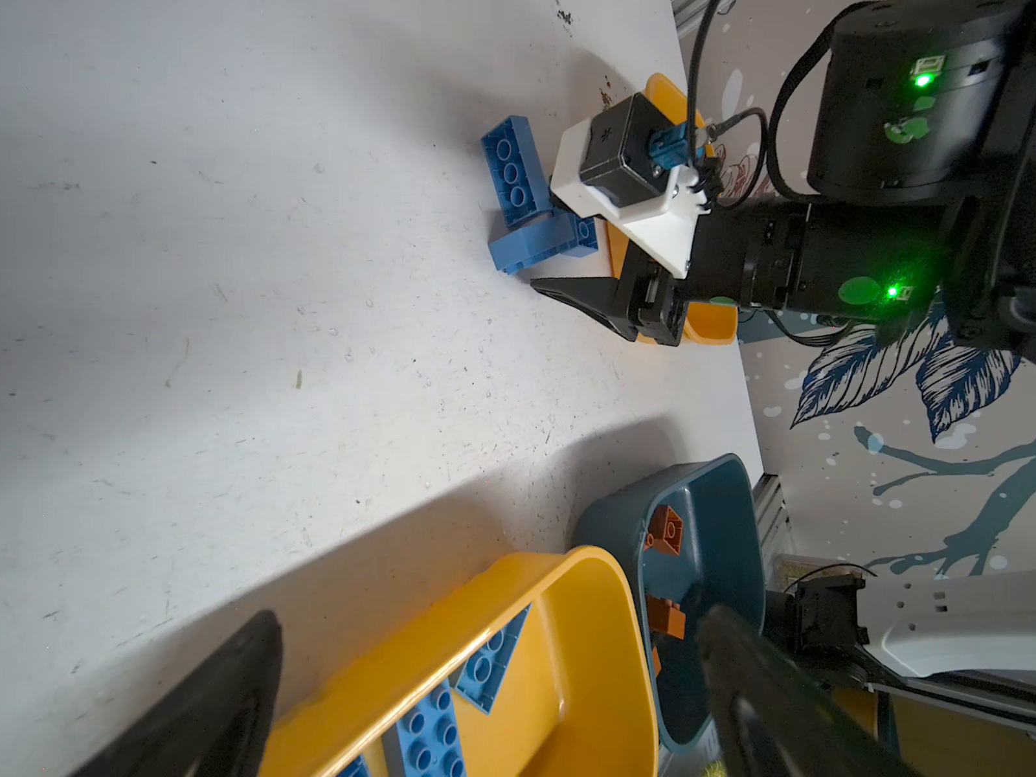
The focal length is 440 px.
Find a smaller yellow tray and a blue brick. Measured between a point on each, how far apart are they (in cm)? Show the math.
Smaller yellow tray: pixel (568, 721), depth ≈ 30.0 cm
Blue brick: pixel (513, 160), depth ≈ 31.5 cm
Offset in the image plane ≈ 36.9 cm
Depth offset = 31.5 - 30.0 = 1.5 cm
Total distance = sqrt(offset in the image plane^2 + depth offset^2) = sqrt(36.9^2 + 1.5^2) = 36.9 cm
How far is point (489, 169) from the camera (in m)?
0.325
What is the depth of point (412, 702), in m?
0.161
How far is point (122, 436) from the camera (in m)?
0.164
